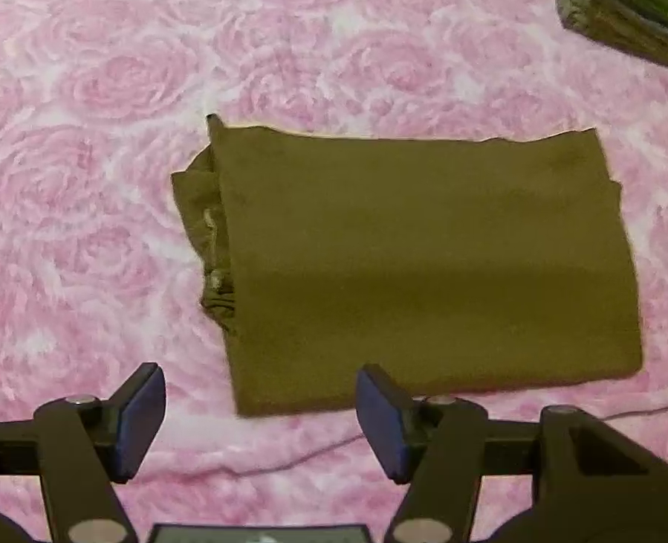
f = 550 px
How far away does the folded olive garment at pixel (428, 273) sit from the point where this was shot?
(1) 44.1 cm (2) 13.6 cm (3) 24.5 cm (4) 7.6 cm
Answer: (1)
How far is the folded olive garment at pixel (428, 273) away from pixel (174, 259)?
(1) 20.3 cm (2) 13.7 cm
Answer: (1)
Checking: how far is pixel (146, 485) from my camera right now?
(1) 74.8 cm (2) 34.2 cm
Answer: (2)
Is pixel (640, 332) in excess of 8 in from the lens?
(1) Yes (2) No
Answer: (1)
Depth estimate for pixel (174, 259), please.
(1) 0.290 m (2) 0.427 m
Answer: (2)
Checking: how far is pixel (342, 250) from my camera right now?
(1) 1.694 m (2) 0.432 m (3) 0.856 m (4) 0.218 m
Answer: (2)
